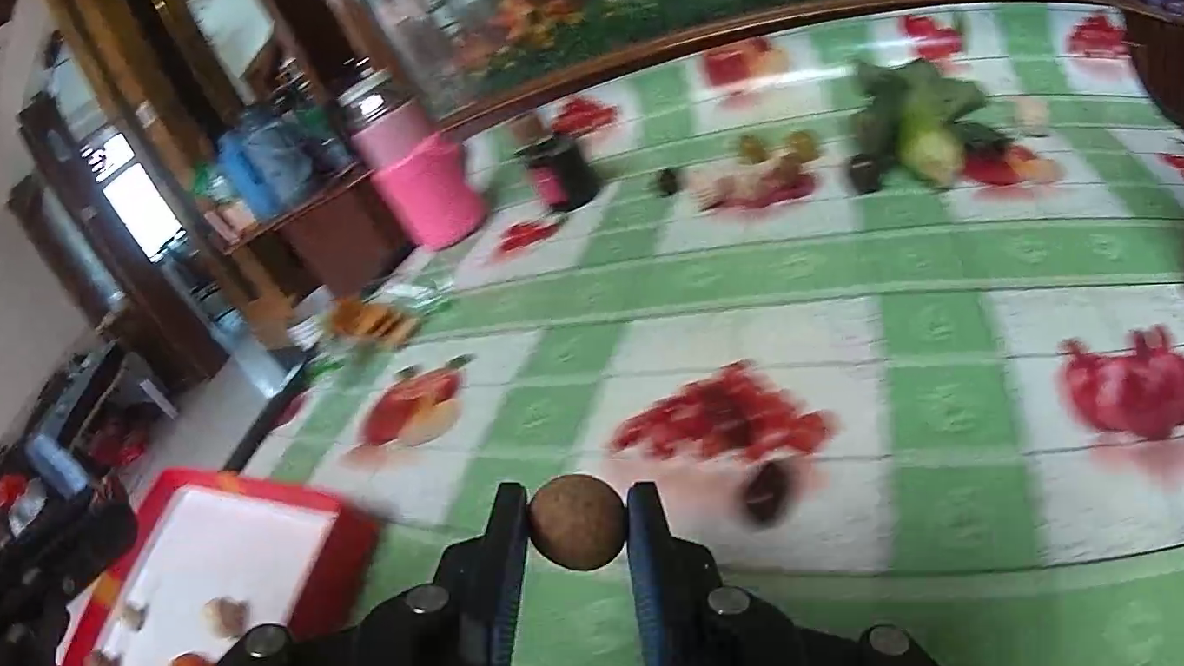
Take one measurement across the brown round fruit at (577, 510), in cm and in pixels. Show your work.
Physical size ≈ 2.1 cm
Edges: (577, 474), (577, 570)
Size in the image = 570 - 474 = 96 px
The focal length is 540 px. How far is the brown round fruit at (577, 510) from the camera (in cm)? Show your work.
Depth = focal length * physical size / size in the image = 540 * 2.1 / 96 = 11.8 cm
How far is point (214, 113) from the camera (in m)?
1.623
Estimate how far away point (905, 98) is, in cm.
26.5
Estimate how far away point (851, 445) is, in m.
0.182
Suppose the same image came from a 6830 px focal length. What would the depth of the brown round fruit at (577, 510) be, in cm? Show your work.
Depth = focal length * physical size / size in the image = 6830 * 2.1 / 96 = 149.4 cm
